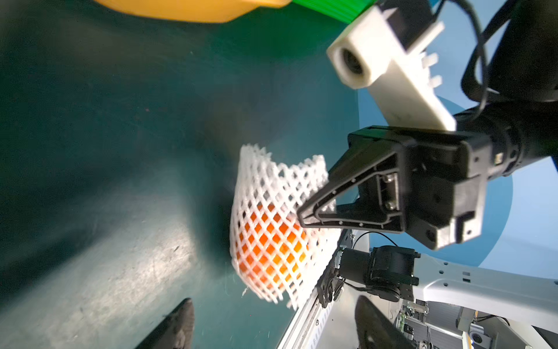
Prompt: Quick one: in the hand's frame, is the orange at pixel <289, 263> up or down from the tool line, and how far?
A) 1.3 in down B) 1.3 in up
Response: A)

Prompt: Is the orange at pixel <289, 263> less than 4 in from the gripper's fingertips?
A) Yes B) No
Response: A)

